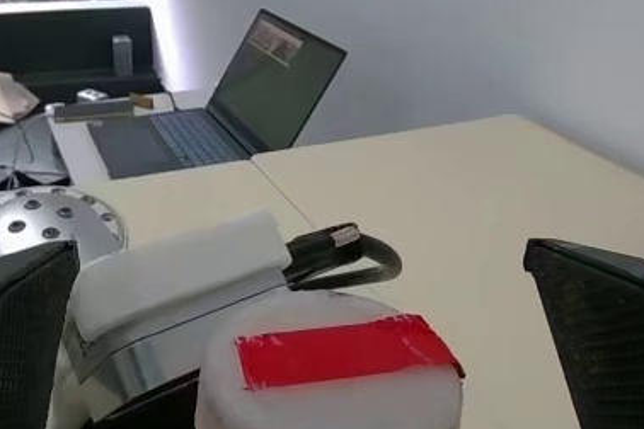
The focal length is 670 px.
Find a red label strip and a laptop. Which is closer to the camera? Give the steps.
Red label strip: at (389, 344), depth ≈ 8.8 cm
Laptop: at (196, 131), depth ≈ 98.5 cm
Compare the depths: 8.8 < 98.5
Answer: red label strip
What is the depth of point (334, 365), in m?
0.085
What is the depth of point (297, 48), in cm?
93.9
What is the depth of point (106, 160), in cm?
95.7
